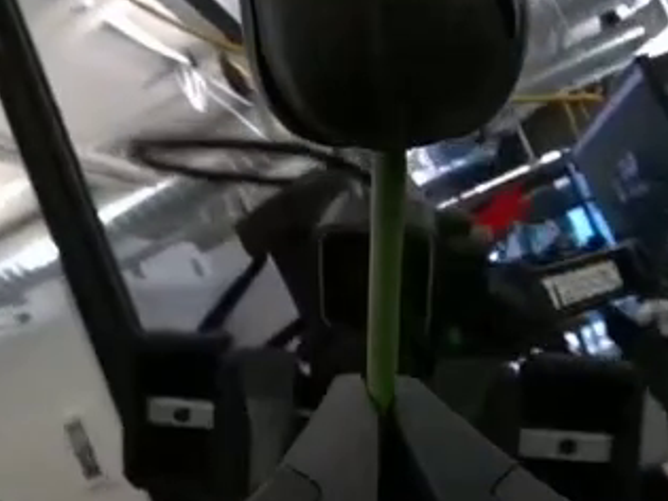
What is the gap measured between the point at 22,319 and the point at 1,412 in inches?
28.32

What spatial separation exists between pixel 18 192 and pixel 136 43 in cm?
162.8

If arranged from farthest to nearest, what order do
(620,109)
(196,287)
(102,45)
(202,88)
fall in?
(196,287), (202,88), (102,45), (620,109)

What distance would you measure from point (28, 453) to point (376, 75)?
18.415ft

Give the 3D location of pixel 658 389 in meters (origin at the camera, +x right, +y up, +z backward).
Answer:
(0.255, -0.110, -0.543)

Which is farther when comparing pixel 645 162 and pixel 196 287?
pixel 196 287

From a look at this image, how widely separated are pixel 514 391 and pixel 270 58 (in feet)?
0.605

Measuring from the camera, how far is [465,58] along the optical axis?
0.085m

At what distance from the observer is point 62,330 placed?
526.8 centimetres

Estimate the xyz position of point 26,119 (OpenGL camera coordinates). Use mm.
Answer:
(-255, 107, -570)

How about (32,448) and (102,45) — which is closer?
(102,45)

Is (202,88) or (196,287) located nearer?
(202,88)

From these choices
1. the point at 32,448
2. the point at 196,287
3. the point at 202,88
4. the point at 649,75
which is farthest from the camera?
the point at 196,287

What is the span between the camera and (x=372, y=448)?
0.079m

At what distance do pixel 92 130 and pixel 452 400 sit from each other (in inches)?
168.93

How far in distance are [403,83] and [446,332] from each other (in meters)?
0.199

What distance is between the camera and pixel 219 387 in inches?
10.04

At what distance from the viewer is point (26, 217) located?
16.130ft

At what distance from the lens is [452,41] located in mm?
84

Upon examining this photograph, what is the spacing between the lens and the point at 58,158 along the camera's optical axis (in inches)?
22.43

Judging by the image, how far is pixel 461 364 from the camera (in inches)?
9.38

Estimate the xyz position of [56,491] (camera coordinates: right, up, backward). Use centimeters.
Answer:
(-204.9, -177.5, -493.9)

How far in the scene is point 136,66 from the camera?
12.903 ft
